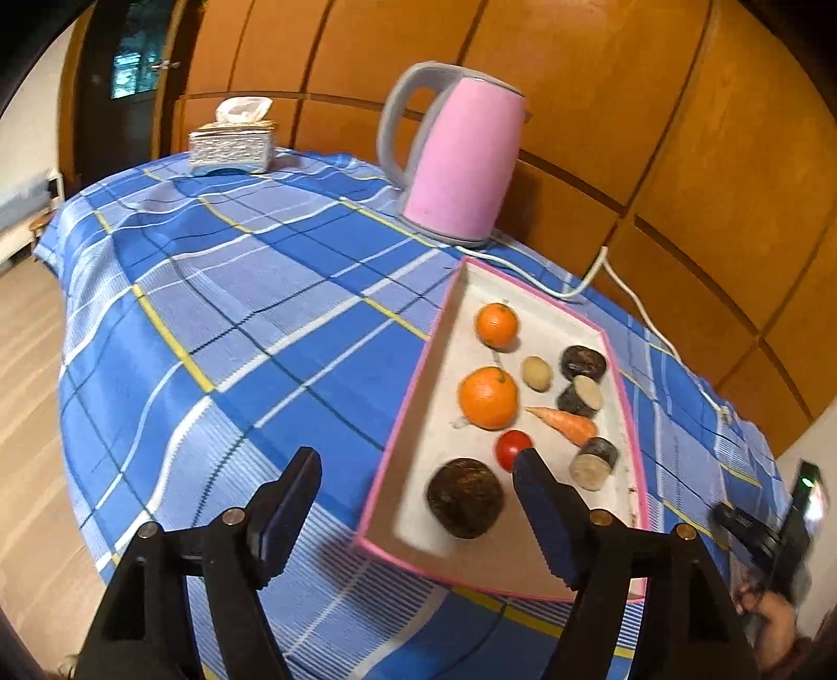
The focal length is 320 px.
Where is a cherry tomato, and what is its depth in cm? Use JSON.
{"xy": [510, 442], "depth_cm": 18.4}
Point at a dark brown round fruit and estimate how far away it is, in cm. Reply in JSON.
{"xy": [463, 492], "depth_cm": 14.8}
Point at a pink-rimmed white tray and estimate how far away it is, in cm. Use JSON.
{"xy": [399, 530], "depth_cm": 14.9}
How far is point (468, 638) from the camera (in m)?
0.120
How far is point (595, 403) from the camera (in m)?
0.232
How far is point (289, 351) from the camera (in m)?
0.212
